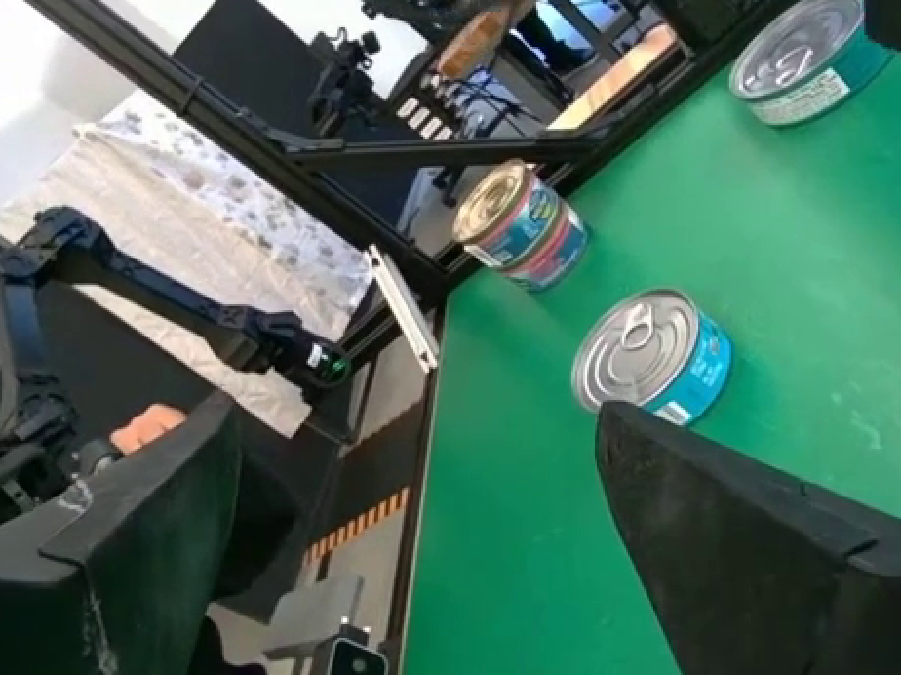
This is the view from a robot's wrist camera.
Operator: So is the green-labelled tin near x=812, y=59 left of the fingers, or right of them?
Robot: right
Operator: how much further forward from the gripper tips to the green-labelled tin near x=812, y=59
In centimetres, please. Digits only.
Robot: 31.7
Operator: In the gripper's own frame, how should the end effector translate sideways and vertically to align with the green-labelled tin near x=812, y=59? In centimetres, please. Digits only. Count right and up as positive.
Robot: [25.5, 7.4]
